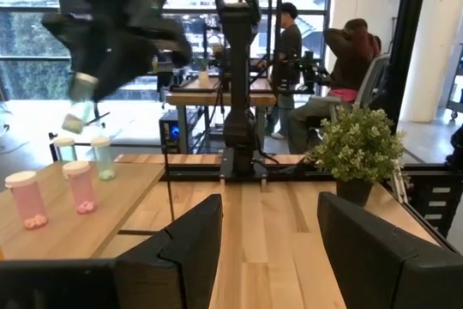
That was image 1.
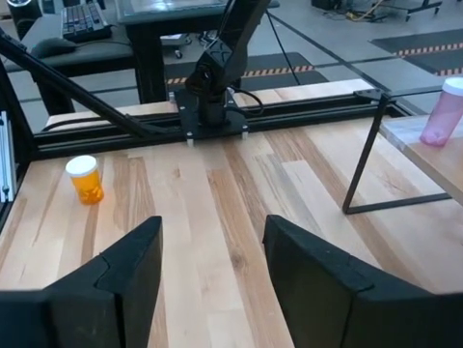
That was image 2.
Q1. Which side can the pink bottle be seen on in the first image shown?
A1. Left.

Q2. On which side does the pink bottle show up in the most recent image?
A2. Right.

